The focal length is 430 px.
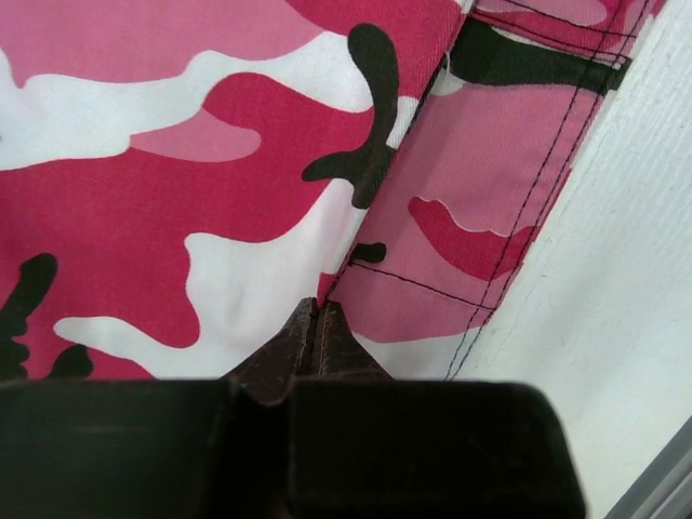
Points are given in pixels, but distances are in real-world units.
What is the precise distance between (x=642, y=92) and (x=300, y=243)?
0.13 metres

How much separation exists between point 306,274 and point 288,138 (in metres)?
0.05

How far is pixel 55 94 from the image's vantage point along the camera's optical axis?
153 millimetres

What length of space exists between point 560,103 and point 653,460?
0.16 meters

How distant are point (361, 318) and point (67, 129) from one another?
133 millimetres

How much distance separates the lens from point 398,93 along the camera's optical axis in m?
0.14

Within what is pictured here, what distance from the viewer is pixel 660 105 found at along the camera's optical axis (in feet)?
0.45

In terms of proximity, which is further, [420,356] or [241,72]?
[420,356]

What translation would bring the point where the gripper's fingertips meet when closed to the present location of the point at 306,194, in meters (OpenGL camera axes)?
(-0.006, 0.042, -0.007)

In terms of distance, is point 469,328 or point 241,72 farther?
point 469,328

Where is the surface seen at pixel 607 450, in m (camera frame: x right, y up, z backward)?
(0.120, -0.083, -0.187)

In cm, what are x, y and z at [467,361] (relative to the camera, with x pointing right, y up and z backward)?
(5.4, -4.1, -17.8)

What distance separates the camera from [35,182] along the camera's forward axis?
0.536 ft

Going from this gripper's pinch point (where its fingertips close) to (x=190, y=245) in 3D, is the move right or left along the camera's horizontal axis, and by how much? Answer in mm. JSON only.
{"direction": "left", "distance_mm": 53}

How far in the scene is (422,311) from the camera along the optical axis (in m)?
0.17

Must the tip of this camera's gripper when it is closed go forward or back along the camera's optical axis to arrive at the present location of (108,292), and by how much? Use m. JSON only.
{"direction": "forward", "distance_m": 0.027}

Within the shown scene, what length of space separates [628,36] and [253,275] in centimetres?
15.0

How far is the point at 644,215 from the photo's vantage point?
150 mm

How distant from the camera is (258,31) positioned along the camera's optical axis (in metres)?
0.14

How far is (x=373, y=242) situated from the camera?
0.16 meters

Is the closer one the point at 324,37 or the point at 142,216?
the point at 324,37

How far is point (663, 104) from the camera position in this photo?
138mm

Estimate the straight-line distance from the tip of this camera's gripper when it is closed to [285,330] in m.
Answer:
0.04

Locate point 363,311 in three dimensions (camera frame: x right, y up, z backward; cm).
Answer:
(1.0, -1.9, -16.9)

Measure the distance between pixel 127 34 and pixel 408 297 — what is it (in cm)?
13.6
